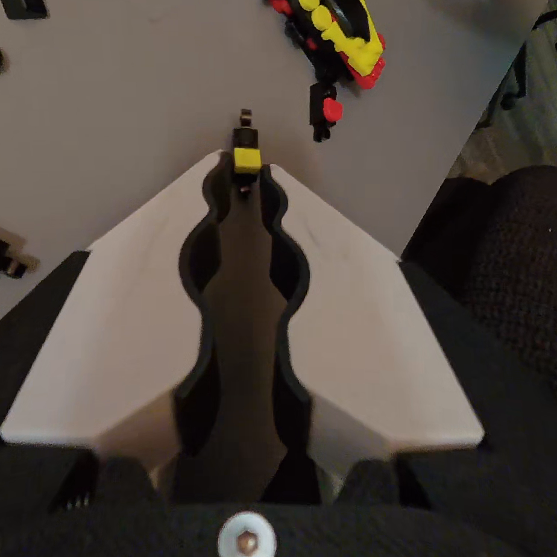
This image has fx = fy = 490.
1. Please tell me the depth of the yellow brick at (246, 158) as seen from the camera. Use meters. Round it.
0.14
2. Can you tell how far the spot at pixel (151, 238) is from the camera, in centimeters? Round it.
10
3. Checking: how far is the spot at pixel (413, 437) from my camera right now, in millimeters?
69
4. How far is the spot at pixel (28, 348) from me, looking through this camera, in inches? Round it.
3
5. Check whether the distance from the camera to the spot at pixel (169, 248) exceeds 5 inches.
nope
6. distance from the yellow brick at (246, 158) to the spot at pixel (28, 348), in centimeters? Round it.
9
